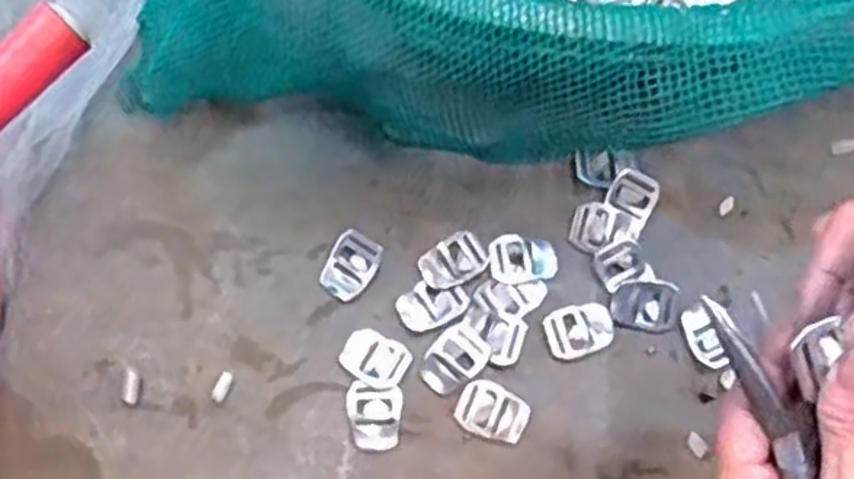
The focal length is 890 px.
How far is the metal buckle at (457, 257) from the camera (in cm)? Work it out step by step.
Edge pixels: (422, 280), (482, 244)
Actual size ≈ 4.1 cm
Size in the image = √((482 − 422)² + (280 − 244)²) = 70 px
Depth = focal length × actual size ÷ size in the image = 890 × 4.1 ÷ 70 = 52.1 cm
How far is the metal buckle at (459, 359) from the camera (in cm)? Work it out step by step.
Edge pixels: (427, 386), (479, 334)
Actual size ≈ 4.1 cm
Size in the image = √((479 − 427)² + (386 − 334)²) = 74 px
Depth = focal length × actual size ÷ size in the image = 890 × 4.1 ÷ 74 = 49.3 cm
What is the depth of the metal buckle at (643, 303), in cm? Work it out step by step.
Edge pixels: (609, 306), (676, 306)
Actual size ≈ 3.9 cm
Size in the image = 676 − 609 = 67 px
Depth = focal length × actual size ÷ size in the image = 890 × 3.9 ÷ 67 = 51.8 cm
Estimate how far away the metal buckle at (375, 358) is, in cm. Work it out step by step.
Edge pixels: (344, 343), (404, 374)
Actual size ≈ 3.8 cm
Size in the image = √((404 − 344)² + (374 − 343)²) = 68 px
Depth = focal length × actual size ÷ size in the image = 890 × 3.8 ÷ 68 = 49.7 cm
